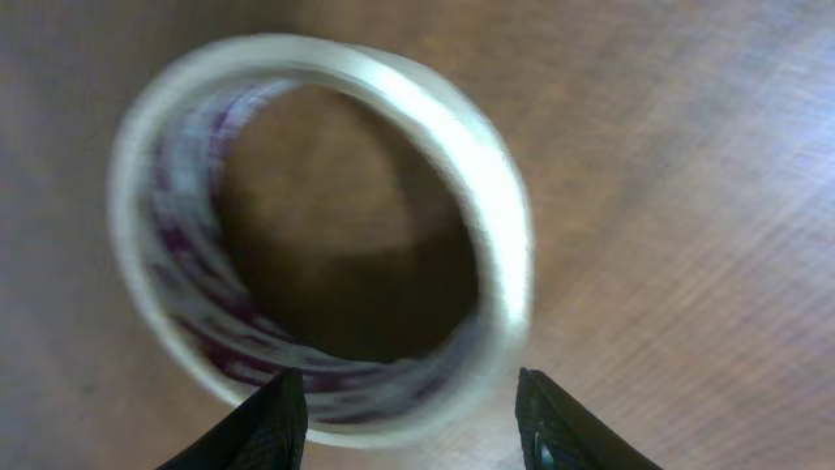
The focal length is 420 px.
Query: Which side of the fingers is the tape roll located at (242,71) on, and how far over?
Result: 30 mm left
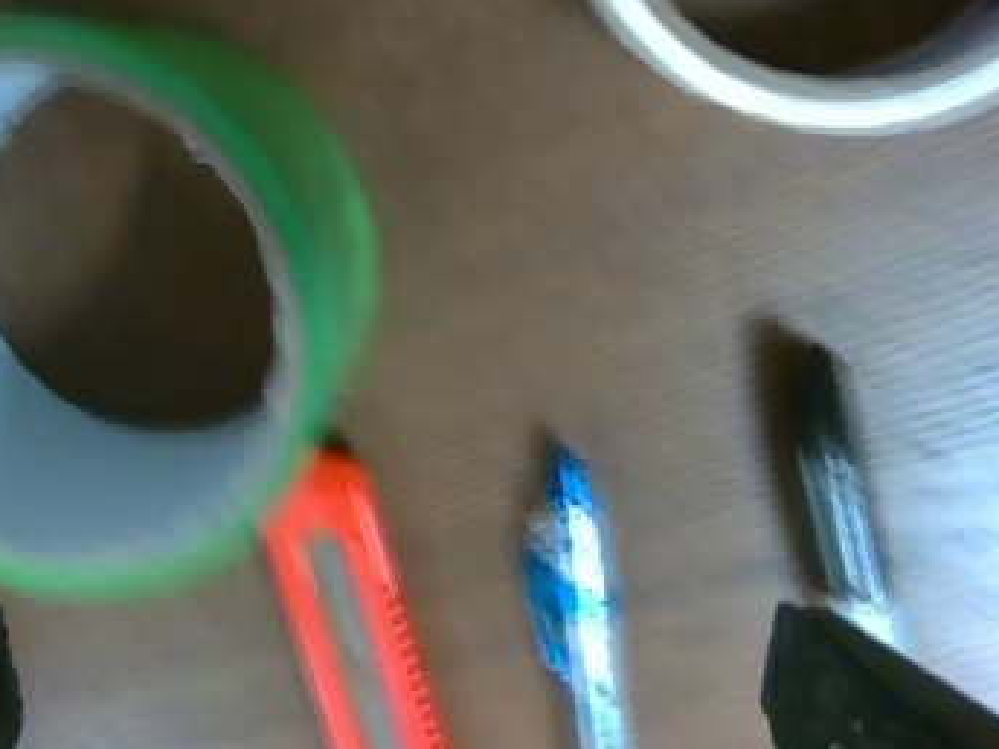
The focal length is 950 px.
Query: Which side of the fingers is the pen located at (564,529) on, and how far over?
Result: 33 mm right
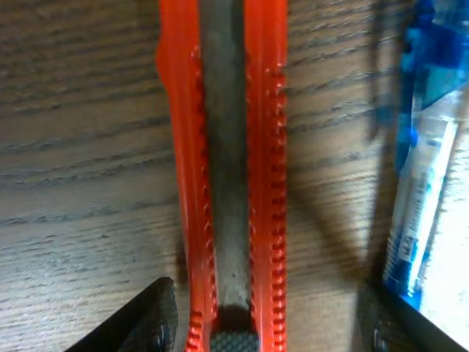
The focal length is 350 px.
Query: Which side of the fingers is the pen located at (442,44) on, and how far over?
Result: 36 mm right
